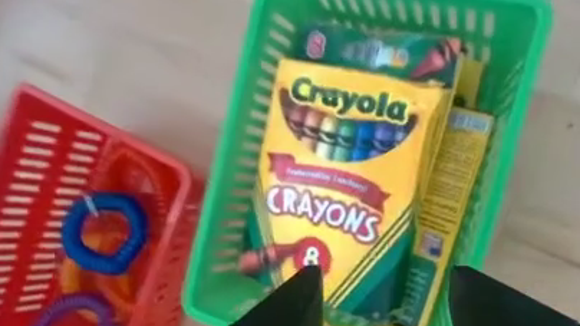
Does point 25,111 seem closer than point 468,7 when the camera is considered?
No

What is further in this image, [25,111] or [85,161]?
[85,161]

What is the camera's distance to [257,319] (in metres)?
0.077

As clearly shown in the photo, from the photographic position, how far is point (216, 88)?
266 mm

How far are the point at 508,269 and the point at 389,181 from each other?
0.076 meters

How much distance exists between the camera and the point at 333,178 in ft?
0.600

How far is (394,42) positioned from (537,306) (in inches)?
5.13

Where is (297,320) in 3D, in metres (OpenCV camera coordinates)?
(0.001, 0.026, 0.075)

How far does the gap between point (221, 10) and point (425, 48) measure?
13.2 centimetres

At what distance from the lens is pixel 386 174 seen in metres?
0.174

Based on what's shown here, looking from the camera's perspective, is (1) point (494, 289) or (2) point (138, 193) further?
(2) point (138, 193)

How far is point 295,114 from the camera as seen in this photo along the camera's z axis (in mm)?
192

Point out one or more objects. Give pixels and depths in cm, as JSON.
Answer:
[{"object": "green basket", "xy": [224, 183], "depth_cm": 19.4}, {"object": "red basket", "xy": [6, 210], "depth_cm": 26.4}]

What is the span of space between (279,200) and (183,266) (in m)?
0.073

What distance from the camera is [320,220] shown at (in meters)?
0.185

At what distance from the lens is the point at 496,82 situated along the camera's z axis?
18.5 cm

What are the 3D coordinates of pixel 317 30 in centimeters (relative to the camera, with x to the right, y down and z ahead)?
(1.2, -5.5, 19.8)

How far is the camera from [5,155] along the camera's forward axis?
0.255 meters
